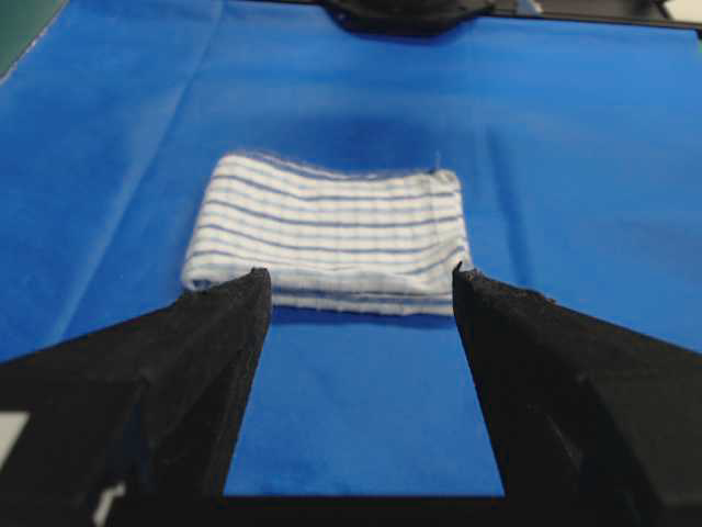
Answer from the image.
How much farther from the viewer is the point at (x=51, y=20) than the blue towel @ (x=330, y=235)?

25.5 centimetres

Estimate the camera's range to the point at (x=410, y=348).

42.5 centimetres

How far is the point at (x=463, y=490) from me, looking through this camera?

35.8 centimetres

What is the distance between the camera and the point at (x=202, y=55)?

70.0 centimetres

